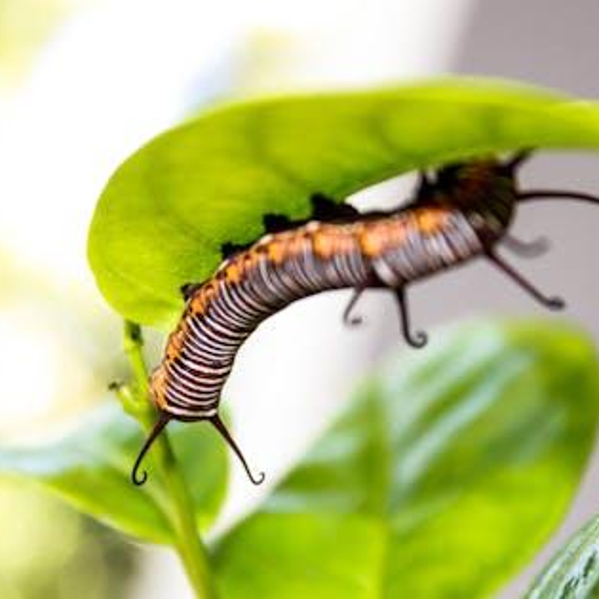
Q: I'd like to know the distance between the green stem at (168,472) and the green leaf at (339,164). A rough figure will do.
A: My estimate is 2 in.
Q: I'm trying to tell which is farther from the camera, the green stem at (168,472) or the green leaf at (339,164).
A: My answer is the green stem.
